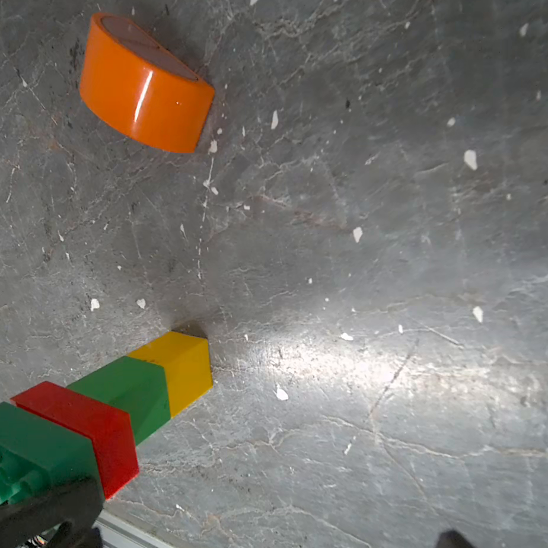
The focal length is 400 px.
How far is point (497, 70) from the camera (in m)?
0.14
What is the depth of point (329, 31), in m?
0.16
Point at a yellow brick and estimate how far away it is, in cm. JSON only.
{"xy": [181, 353], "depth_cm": 23.5}
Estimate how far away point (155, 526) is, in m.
0.35
